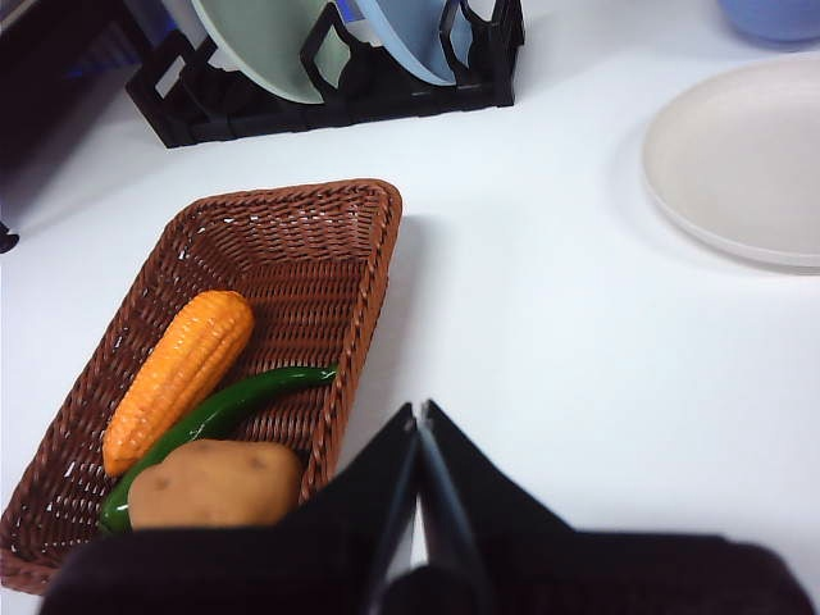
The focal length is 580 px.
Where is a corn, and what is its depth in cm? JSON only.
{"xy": [206, 336], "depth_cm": 38.1}
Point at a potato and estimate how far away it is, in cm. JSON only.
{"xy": [212, 483], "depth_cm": 29.3}
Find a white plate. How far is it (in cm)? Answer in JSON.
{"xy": [733, 146], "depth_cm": 43.1}
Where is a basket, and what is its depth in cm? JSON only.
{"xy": [305, 250], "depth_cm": 46.5}
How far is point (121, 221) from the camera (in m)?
0.61
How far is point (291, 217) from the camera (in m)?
0.45
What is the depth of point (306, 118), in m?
0.62
